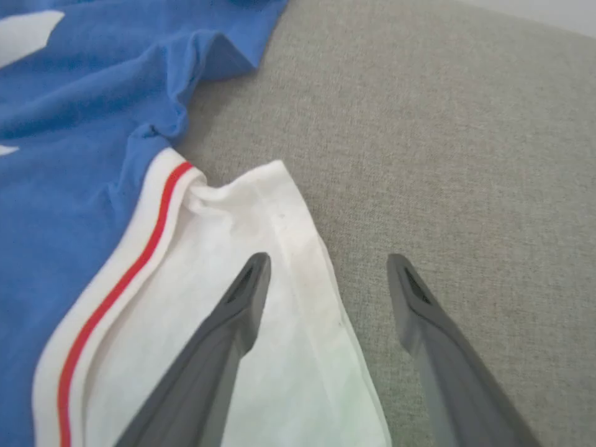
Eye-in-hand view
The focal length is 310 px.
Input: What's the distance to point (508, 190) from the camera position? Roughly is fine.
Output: About 0.17 m from the camera.
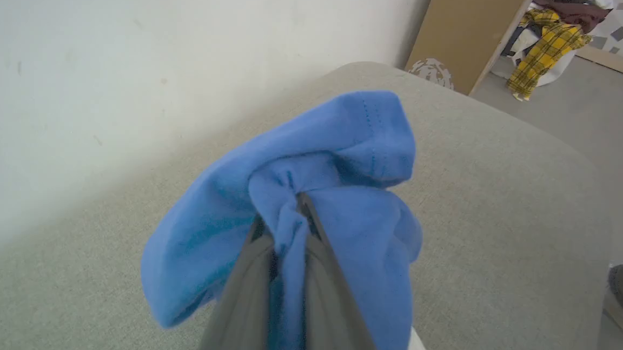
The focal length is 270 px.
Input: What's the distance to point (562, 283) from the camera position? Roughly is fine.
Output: About 0.27 m from the camera.
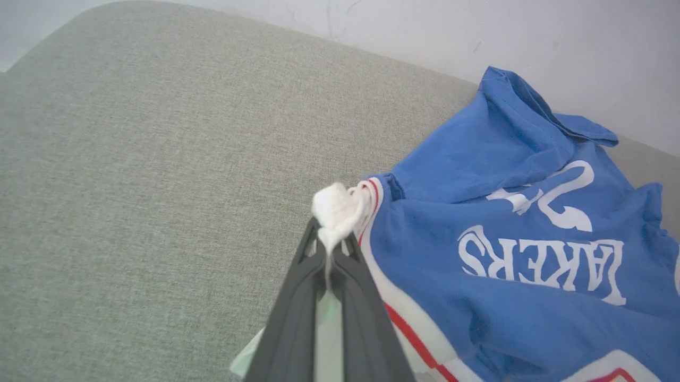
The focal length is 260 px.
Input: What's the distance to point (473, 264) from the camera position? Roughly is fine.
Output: About 0.18 m from the camera.
